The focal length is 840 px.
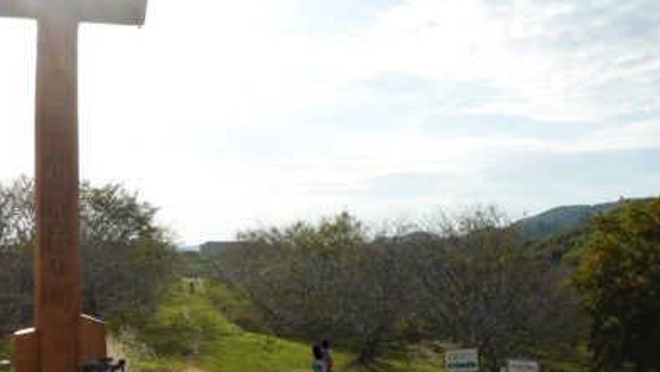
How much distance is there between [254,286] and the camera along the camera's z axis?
43445mm

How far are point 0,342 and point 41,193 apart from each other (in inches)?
1165

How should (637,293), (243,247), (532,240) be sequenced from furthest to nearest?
(243,247) → (532,240) → (637,293)

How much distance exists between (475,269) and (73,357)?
25847 mm

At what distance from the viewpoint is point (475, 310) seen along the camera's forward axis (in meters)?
29.3

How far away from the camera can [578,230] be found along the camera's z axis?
2607 inches

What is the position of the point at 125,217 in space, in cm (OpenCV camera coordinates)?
(-871, 136, 3553)

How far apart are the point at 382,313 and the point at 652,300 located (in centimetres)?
1004

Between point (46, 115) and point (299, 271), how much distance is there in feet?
112

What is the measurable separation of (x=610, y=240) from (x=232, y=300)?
27.0 meters

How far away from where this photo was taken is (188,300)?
53.1 meters

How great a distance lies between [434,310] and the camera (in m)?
30.8

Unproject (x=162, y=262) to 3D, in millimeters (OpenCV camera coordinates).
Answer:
(-7115, 3289, 35340)

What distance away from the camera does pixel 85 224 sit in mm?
32994

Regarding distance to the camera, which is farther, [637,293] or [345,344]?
[345,344]

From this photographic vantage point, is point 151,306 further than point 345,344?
No

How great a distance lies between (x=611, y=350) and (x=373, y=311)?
921 cm

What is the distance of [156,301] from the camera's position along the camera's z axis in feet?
109

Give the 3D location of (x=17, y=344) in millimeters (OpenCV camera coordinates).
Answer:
(-2106, 1065, 5543)

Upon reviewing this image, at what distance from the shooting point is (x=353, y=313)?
3502cm

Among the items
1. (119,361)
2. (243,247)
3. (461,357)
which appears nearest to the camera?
(119,361)

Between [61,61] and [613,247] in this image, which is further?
[613,247]

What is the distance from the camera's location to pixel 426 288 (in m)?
31.6
